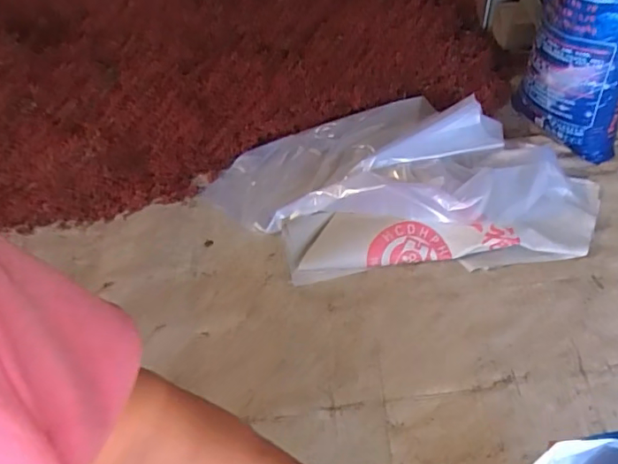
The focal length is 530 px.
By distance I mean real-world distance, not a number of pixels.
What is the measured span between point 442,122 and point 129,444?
1430mm

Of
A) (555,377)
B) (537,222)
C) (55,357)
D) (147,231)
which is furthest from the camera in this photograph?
(147,231)

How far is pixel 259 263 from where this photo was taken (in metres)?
1.58

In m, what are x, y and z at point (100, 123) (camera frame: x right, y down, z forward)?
(-0.648, -0.355, 1.806)

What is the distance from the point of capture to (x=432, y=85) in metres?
1.83

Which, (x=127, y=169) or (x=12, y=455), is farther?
(x=127, y=169)

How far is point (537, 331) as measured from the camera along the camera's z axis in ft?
4.35

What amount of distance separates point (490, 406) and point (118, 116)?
144.0 centimetres

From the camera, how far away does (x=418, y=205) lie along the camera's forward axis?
4.788 ft

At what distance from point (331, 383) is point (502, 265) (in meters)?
0.56

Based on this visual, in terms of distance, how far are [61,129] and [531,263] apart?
1.53 meters

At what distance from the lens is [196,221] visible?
5.558 feet

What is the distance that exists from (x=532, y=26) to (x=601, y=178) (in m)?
0.79

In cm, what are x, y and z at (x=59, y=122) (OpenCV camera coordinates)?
(-77.9, -36.1, 183.8)

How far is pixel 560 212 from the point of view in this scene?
4.711 feet

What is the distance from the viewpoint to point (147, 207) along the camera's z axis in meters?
1.73

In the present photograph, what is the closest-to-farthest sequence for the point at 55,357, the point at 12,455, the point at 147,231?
1. the point at 12,455
2. the point at 55,357
3. the point at 147,231

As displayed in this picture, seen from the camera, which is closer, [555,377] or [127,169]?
[555,377]

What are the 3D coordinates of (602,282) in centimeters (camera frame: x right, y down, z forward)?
(82.6, 14.4, 137.7)

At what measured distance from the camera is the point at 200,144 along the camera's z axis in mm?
1816

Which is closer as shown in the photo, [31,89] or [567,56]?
[567,56]

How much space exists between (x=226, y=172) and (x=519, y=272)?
3.274 ft

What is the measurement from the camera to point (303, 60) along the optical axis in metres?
1.94
